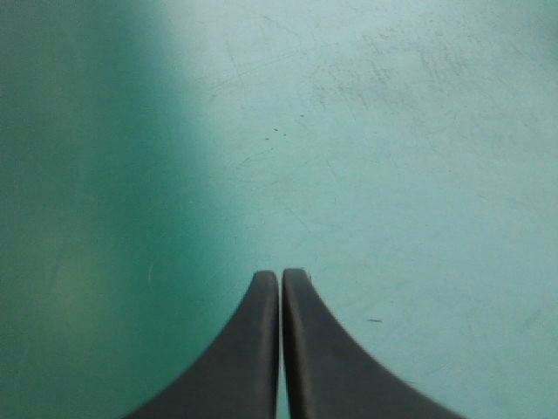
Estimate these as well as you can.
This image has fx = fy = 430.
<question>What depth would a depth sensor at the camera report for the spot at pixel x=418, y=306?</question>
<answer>287mm</answer>
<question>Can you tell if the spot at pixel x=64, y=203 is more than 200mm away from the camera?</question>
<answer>yes</answer>
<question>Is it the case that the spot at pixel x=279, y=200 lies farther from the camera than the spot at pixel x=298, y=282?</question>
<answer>yes</answer>
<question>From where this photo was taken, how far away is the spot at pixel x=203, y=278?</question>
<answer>308mm</answer>
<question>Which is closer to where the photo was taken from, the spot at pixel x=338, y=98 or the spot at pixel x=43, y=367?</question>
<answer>the spot at pixel x=43, y=367</answer>
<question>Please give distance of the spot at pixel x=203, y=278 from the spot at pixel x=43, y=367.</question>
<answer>113mm</answer>
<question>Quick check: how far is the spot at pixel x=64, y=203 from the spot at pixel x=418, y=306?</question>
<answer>282mm</answer>
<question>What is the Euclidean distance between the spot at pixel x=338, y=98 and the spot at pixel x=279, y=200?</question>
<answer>131mm</answer>
